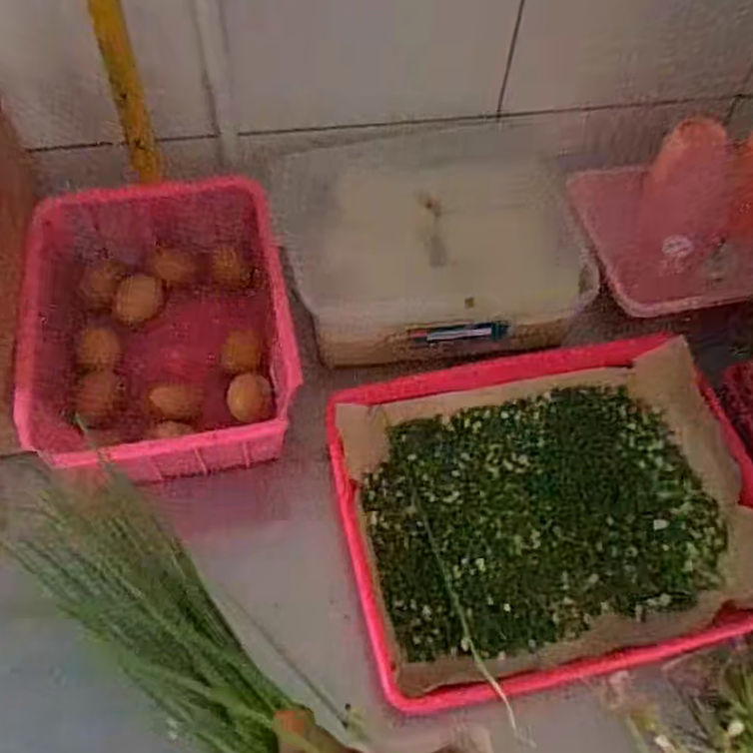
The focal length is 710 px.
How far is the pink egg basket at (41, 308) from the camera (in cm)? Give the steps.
Edge pixels: (161, 183), (161, 481)
Actual size ≈ 27.7 cm
Apparent size = 481 − 183 = 298 px
Distance = focal length × actual size / apparent size = 710 × 27.7 / 298 = 66.0 cm
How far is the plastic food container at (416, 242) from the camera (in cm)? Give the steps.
Edge pixels: (290, 269), (579, 227)
Actual size ≈ 29.7 cm
Apparent size = √((579 − 290)² + (269 − 227)²) = 292 px
Distance = focal length × actual size / apparent size = 710 × 29.7 / 292 = 72.2 cm
